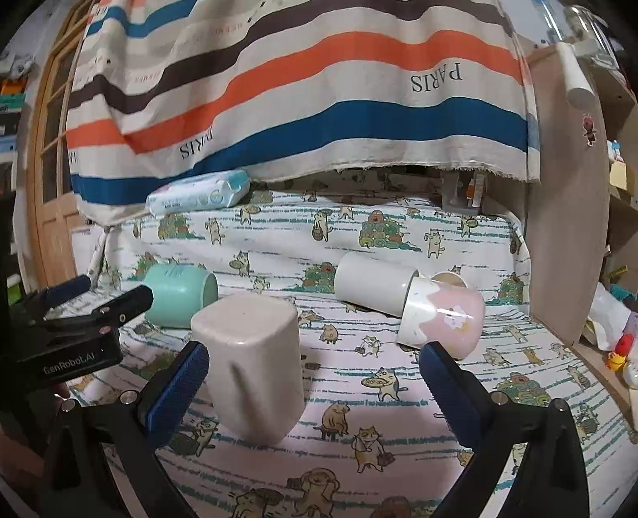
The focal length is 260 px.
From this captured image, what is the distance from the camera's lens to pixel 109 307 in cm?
11.5

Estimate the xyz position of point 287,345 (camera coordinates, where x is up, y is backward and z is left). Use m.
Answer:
(-0.057, -0.160, 0.020)

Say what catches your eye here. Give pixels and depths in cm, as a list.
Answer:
- beige cup (252,362): 13.8 cm
- worktop (397,425): 17.6 cm

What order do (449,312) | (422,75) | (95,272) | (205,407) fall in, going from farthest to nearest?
(95,272) → (422,75) → (449,312) → (205,407)

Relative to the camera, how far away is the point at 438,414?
179 millimetres

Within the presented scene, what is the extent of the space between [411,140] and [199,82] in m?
0.46

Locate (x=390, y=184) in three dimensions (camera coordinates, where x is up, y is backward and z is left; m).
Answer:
(0.170, -0.551, -0.162)

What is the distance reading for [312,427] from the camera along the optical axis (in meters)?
0.18

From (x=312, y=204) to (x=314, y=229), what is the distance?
0.186ft

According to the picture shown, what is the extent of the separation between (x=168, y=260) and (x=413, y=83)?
0.60 m

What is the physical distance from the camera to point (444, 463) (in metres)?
0.13

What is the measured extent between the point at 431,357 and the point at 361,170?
0.51 m

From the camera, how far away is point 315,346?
29.8cm

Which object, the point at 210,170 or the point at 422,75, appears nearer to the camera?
the point at 422,75

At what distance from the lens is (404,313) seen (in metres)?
0.26

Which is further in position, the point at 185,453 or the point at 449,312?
the point at 449,312

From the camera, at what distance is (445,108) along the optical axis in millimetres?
325

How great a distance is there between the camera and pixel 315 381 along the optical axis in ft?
0.78
